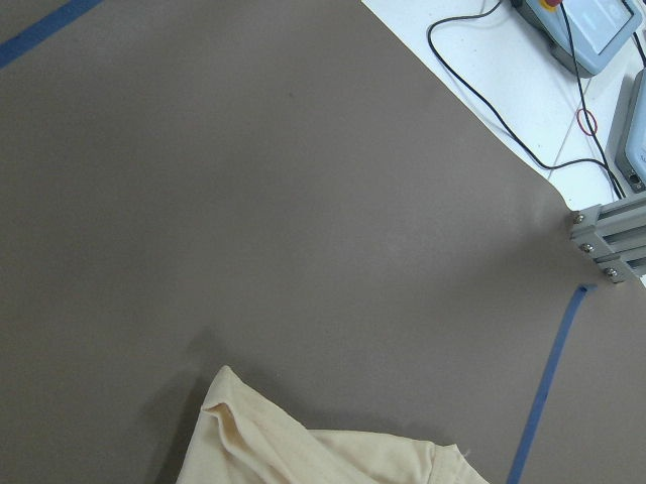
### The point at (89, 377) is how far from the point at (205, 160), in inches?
Best guess: 5.2 in.

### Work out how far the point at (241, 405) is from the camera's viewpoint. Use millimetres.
Its depth is about 249 mm.

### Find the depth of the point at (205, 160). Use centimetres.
About 27.6 cm.

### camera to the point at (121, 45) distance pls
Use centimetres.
Its depth is about 27.1 cm.

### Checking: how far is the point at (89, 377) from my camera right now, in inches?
Its depth is about 8.7 in.

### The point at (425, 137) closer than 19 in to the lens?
Yes

